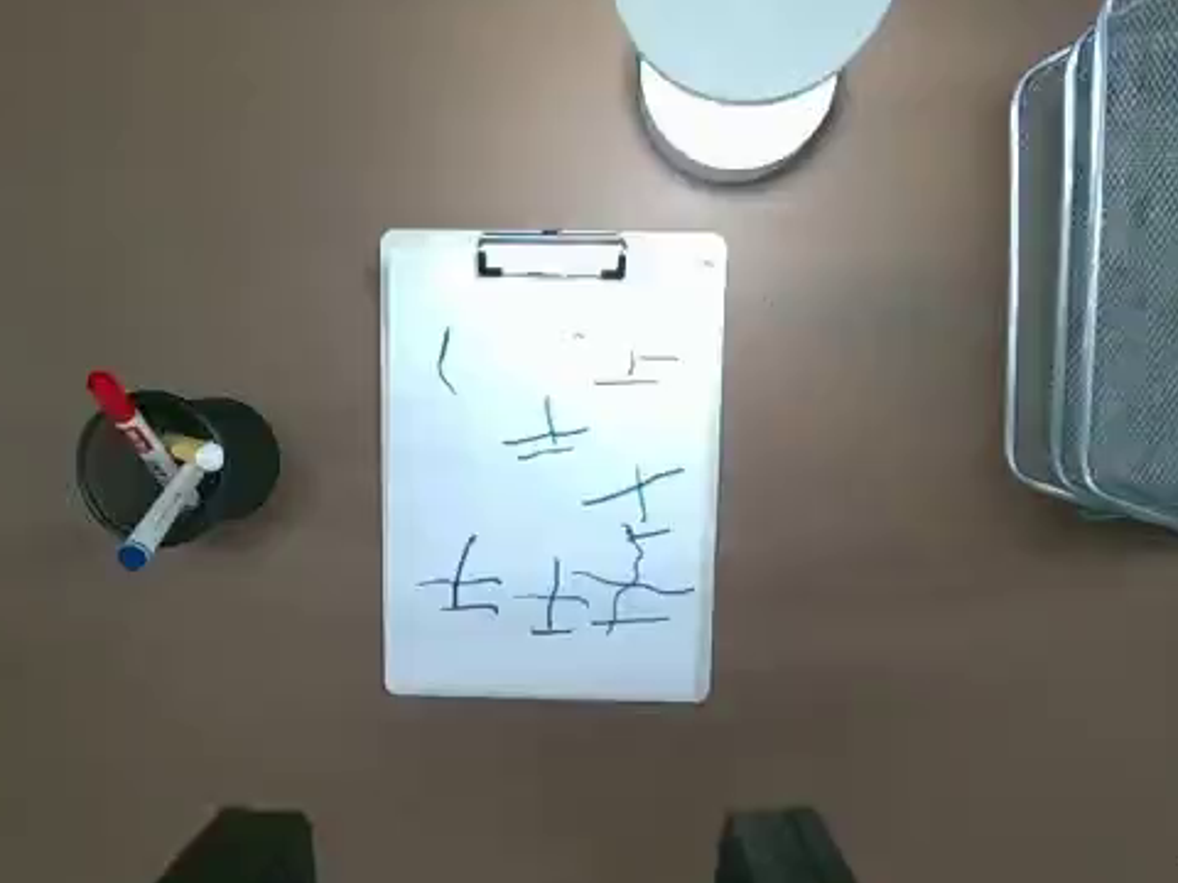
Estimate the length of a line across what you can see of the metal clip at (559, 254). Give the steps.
Physical span: about 9.5 cm
Edges: (477, 251), (626, 257)
Span in pixels = sqrt((626 - 477)^2 + (257 - 251)^2) = 149 px
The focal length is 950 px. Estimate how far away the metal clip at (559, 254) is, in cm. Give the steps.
Distance from the camera = focal length * physical span / span in pixels = 950 * 9.5 / 149 = 60.6 cm
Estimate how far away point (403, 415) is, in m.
0.62
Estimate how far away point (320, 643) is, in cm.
64.9
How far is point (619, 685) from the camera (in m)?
0.64
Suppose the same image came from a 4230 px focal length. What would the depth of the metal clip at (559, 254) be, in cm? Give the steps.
Distance from the camera = focal length * physical span / span in pixels = 4230 * 9.5 / 149 = 269.7 cm
